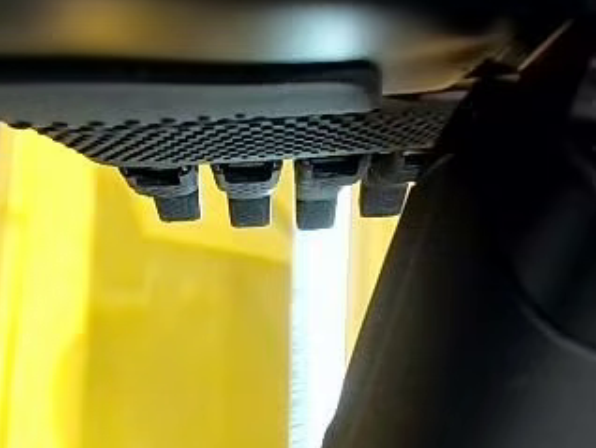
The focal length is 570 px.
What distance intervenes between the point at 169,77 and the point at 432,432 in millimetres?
52

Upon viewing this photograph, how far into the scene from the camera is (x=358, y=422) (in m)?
0.08

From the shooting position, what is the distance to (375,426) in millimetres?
76

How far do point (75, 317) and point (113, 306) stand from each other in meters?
0.04

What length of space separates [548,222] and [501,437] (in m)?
0.03

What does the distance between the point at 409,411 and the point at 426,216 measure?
24mm

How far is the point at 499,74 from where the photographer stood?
67mm

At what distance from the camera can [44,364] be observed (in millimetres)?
527

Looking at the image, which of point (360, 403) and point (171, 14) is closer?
point (171, 14)

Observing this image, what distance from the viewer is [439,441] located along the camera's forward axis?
68 millimetres

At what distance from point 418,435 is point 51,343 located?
1.766ft

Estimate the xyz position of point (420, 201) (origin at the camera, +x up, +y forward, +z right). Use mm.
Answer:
(3, 76, 16)

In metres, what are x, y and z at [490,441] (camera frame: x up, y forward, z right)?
(-0.024, 0.065, 0.021)

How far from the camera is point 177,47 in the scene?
5.9 cm

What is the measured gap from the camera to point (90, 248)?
570 mm

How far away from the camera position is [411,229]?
0.08m

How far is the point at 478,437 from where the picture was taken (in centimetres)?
6.6

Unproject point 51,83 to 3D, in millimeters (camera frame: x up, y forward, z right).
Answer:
(16, 62, -29)
